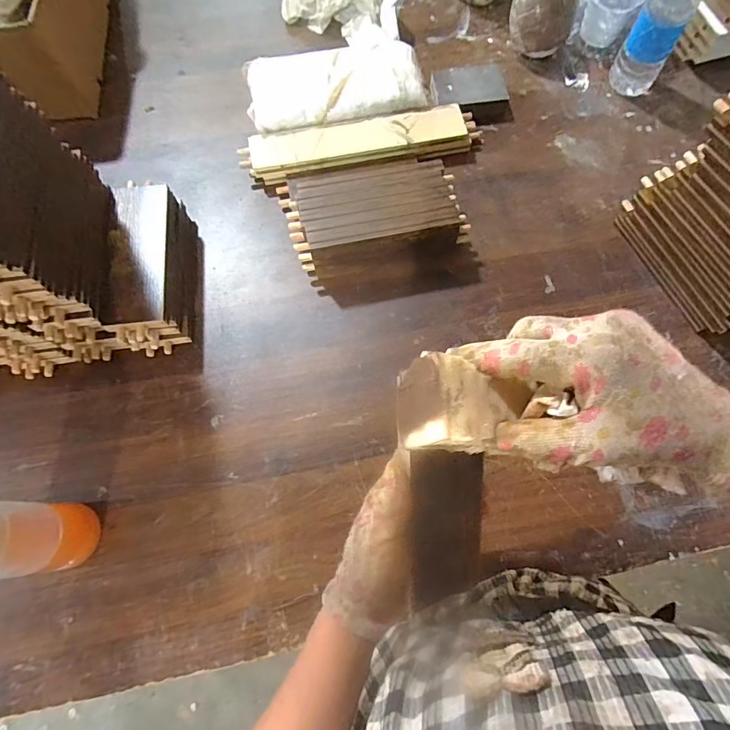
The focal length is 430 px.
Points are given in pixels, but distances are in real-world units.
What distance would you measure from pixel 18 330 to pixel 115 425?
12.9 centimetres

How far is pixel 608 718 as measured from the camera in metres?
0.174

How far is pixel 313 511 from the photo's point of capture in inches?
17.81

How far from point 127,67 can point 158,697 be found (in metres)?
1.341

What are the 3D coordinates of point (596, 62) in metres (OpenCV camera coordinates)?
(0.350, -0.453, 0.640)

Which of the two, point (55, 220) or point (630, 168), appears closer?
point (55, 220)

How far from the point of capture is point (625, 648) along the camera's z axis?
0.212 meters

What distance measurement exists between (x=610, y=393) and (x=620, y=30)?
2.235 feet

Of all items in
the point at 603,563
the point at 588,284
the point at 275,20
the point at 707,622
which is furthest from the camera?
the point at 707,622

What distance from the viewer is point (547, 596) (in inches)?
13.82

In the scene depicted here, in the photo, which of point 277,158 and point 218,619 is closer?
point 218,619

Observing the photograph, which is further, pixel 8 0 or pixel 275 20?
pixel 275 20

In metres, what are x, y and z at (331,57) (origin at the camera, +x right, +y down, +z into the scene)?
(-0.041, -0.394, 0.569)

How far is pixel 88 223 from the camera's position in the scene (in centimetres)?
47.3

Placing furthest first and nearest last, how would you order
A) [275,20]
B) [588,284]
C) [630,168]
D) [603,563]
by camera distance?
[275,20], [630,168], [588,284], [603,563]

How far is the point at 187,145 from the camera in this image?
61.3 centimetres

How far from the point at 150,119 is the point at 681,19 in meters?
0.704

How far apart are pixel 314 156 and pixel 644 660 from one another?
591 millimetres

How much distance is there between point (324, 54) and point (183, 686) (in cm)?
138.0

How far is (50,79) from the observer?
0.560 metres

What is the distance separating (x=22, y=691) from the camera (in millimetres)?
410

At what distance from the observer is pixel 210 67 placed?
0.652 m

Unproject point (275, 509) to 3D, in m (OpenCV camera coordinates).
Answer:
(-0.094, 0.154, 0.457)
